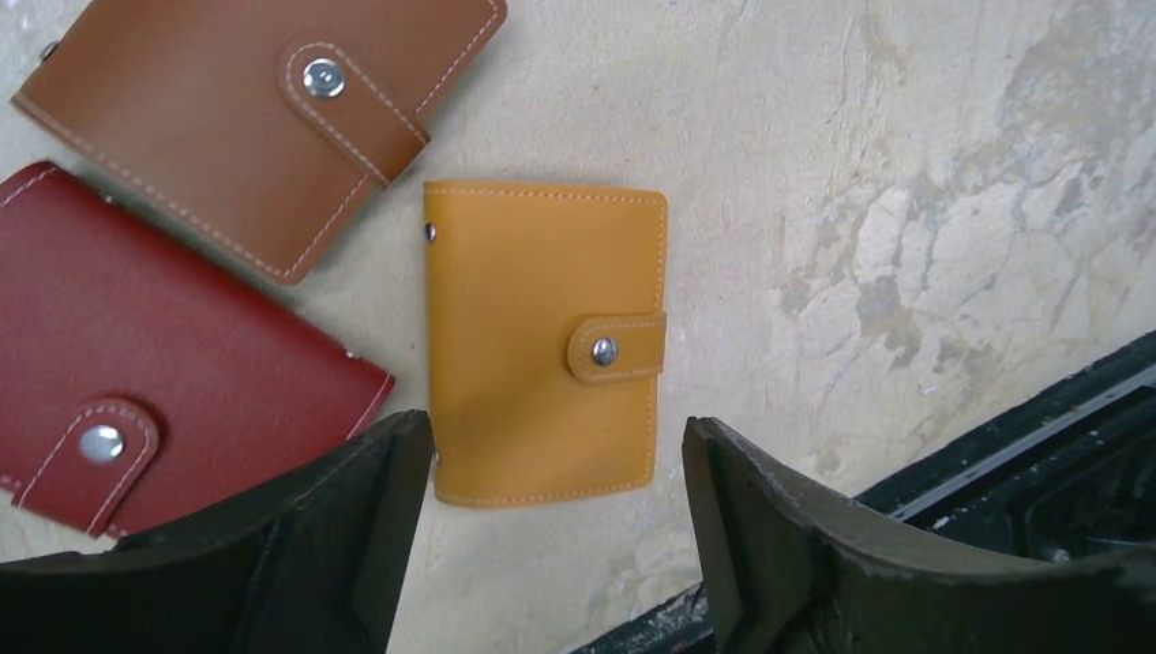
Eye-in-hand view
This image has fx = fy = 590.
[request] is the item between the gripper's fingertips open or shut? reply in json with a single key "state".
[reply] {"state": "shut"}
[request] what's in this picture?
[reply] three leather-look wallets with snap straps lie on a pale, blotchy surface, with dark gripper fingers at the bottom and part of a black object at the lower right.
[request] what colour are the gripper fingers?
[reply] they're black.
[request] Not the length, the width: how wide is the mustard-yellow card holder @ x=539, y=341? In millimetres, please.
[reply] Around 78 mm.
